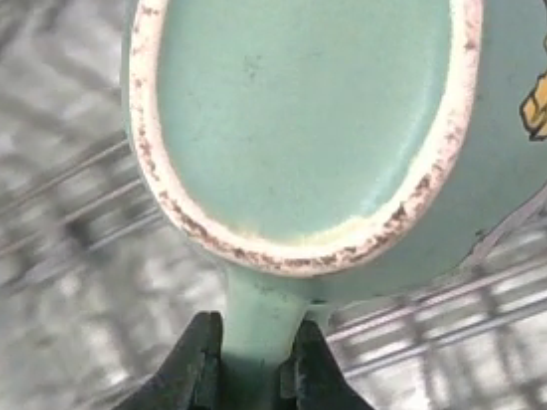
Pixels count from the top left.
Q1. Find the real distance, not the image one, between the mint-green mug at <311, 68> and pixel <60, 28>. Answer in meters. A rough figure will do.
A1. 0.23 meters.

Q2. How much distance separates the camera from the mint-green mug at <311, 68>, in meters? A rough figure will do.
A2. 0.10 meters.

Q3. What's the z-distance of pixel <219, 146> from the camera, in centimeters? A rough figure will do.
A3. 11 centimeters.

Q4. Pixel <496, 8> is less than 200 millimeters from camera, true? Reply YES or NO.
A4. YES.

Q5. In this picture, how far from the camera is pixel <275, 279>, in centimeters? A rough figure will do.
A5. 11 centimeters.

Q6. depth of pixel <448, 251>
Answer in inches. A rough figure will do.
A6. 4 inches.

